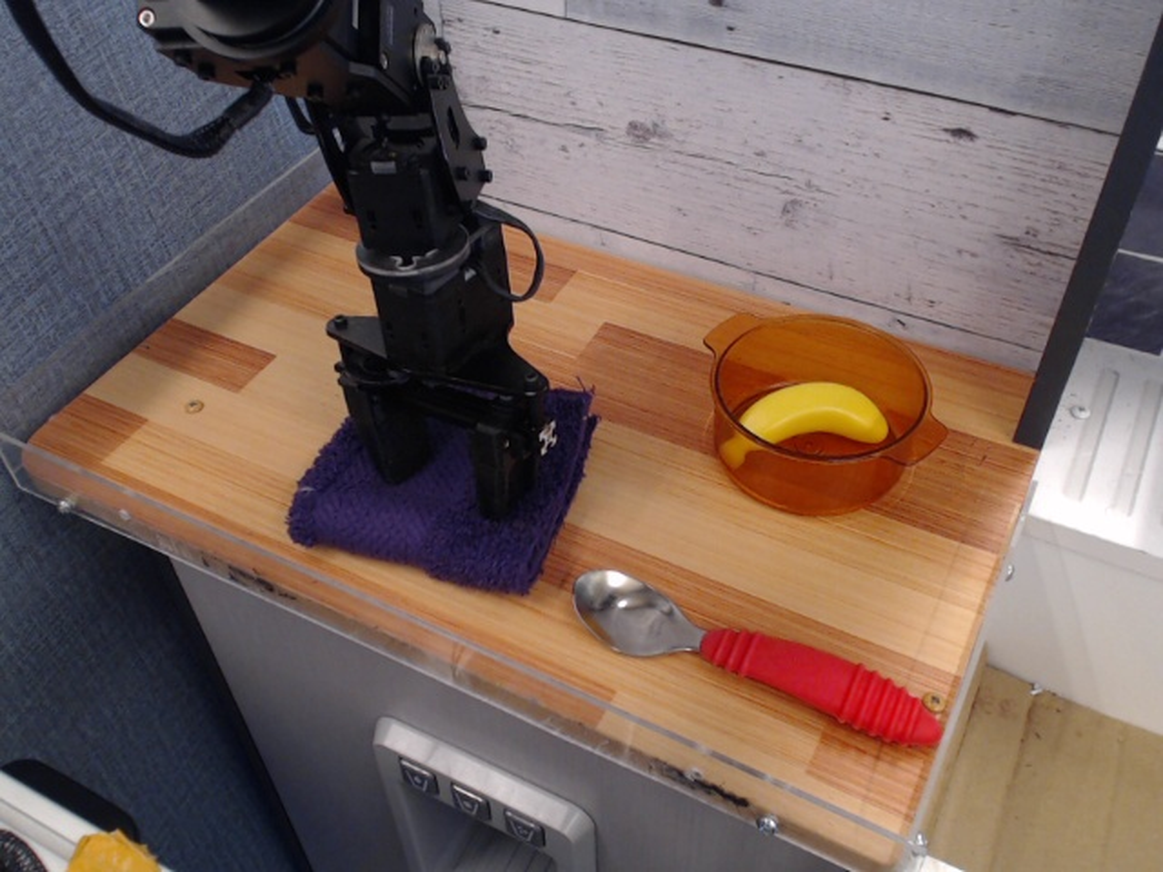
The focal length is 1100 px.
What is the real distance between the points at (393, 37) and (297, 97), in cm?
3.5
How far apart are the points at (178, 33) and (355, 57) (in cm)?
4.6
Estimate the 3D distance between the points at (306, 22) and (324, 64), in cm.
3.2
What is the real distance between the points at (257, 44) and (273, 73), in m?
0.043
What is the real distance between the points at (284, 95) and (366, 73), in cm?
3.3
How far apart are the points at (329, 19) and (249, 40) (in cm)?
2.0
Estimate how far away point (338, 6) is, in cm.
27.2
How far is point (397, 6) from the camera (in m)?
0.321
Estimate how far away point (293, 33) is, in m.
0.269
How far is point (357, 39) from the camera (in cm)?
30.7
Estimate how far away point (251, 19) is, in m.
0.265
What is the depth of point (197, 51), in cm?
29.1
